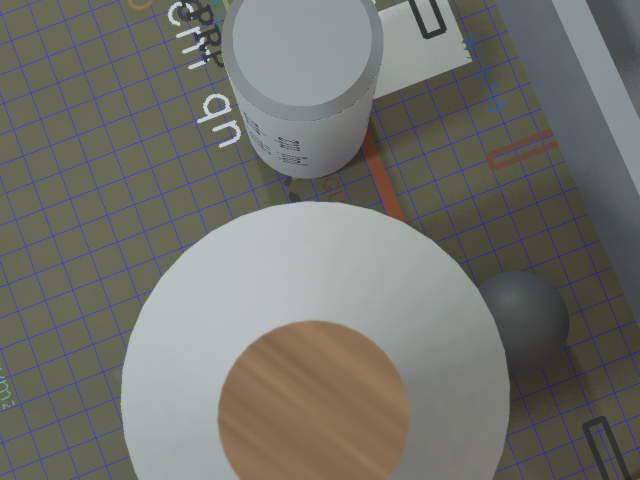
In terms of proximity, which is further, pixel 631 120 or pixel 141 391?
pixel 631 120

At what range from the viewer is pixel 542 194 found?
492 millimetres

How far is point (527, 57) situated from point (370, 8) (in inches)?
5.57

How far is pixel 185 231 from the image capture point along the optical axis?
491mm

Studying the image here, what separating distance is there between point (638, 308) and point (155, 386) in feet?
0.971

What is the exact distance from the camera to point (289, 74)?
36.1cm

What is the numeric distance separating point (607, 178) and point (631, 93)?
0.066 metres

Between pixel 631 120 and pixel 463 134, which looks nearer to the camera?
pixel 631 120

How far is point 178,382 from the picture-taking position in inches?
8.77

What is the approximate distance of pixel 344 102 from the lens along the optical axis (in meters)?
0.362

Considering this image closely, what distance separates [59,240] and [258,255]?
10.85 inches

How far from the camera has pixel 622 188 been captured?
433mm

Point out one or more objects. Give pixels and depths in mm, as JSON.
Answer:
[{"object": "can", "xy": [304, 78], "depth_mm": 361}, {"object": "bottle", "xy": [315, 369], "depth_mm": 176}]

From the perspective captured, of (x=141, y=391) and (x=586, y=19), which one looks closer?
(x=141, y=391)

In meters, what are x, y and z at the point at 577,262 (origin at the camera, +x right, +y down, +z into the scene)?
(0.112, 0.010, 0.490)

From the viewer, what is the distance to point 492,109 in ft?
1.627

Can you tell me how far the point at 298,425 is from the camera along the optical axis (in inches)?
6.90

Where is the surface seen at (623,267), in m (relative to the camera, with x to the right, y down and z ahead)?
(0.128, 0.012, 0.474)
